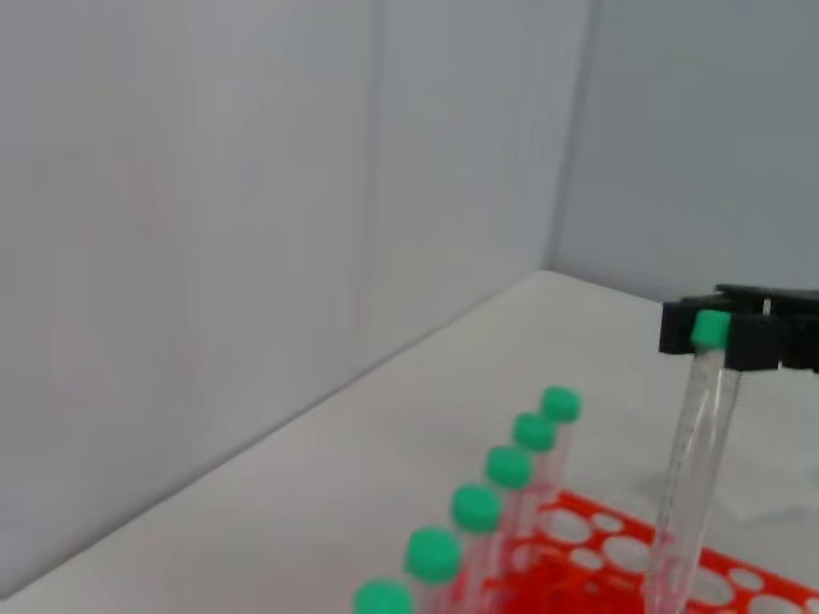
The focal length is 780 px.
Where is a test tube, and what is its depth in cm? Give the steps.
Pixel: (433, 559)
Endpoints: (405, 569), (460, 569)
Span in the image = 460 - 405 = 55 px
Actual span ≈ 2.0 cm
Distance from the camera = focal length · actual span / span in the image = 780 · 2.0 / 55 = 28.4 cm
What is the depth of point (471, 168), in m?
0.670
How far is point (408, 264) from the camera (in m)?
0.637
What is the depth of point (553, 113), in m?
0.775
